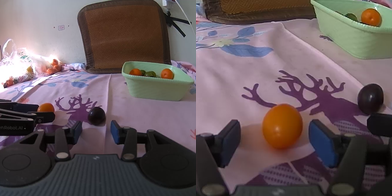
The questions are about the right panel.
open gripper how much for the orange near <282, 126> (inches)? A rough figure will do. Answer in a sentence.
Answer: The orange near <282, 126> measures 1in across.
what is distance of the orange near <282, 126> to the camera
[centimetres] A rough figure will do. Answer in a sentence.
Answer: The range from the camera to the orange near <282, 126> is 14cm.
